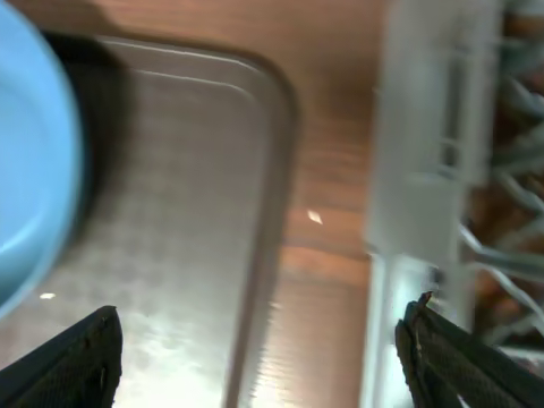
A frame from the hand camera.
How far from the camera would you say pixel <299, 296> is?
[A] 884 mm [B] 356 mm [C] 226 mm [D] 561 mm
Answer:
C
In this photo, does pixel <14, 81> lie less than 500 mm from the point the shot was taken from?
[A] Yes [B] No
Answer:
A
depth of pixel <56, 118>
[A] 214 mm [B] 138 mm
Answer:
A
